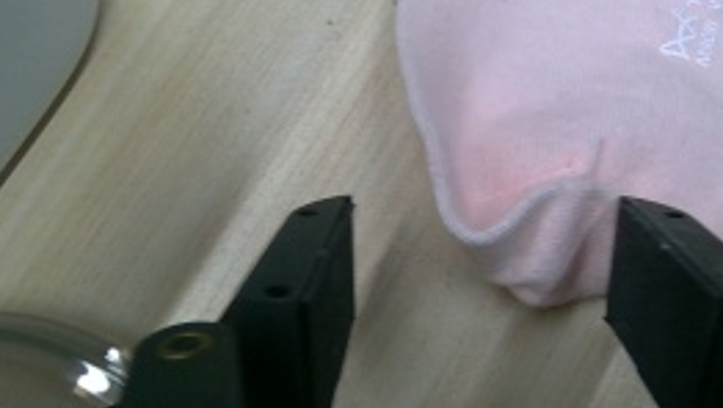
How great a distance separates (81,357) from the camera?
0.383 ft

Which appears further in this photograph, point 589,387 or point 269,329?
point 589,387

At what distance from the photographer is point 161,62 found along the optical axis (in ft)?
0.43

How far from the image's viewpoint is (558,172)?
0.323 ft

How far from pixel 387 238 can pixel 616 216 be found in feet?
0.14

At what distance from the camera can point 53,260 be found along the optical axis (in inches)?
4.88

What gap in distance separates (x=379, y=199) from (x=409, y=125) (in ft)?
0.05

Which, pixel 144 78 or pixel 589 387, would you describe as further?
pixel 144 78

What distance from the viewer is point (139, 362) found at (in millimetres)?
67

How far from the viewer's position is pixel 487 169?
104mm

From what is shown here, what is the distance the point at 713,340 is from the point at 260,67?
9.9cm

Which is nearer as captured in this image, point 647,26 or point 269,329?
point 269,329

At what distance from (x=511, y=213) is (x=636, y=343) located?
27mm

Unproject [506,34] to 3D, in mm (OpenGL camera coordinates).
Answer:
(30, 34, -121)

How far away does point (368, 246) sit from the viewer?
117mm

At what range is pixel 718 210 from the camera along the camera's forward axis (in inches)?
4.24

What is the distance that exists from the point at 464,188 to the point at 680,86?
0.166ft

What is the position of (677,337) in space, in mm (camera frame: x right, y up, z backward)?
(41, -17, -72)

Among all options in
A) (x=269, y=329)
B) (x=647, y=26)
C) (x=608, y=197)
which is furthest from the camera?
(x=647, y=26)

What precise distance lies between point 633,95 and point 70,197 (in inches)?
4.44

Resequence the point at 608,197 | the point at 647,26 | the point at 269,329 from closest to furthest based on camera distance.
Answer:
1. the point at 269,329
2. the point at 608,197
3. the point at 647,26

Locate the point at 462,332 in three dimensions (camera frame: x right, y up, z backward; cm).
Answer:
(1.9, -2.4, -11.0)

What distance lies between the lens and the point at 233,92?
0.422 ft
